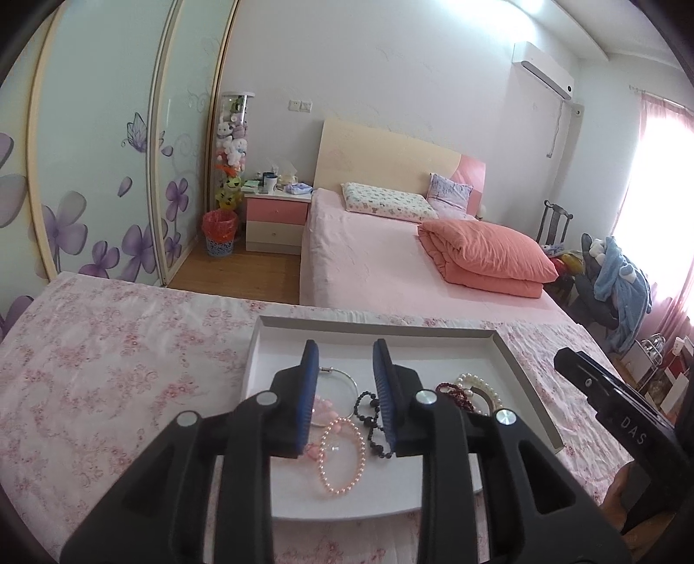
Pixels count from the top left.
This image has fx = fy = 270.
Q: please estimate depth for the shallow white cardboard tray at pixel (527, 382)
Use a full sentence.
A: The depth of the shallow white cardboard tray at pixel (527, 382) is 0.3 metres.
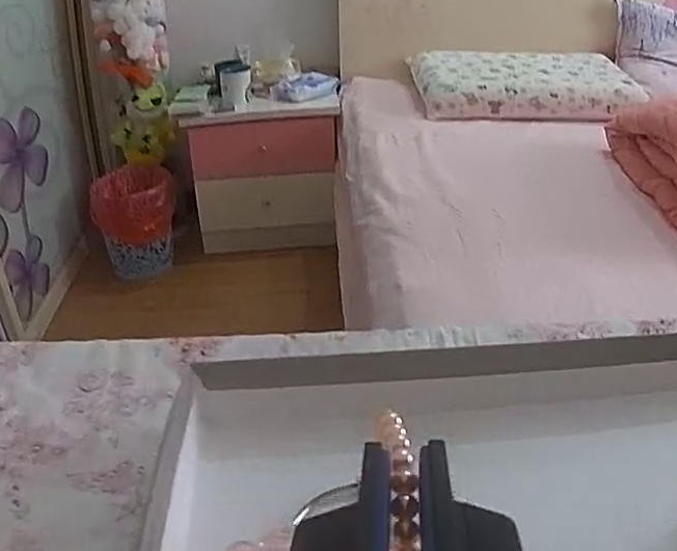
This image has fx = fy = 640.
Q: please estimate depth for the point at (47, 374)
Use a full sentence.
A: The depth of the point at (47, 374) is 0.3 metres.
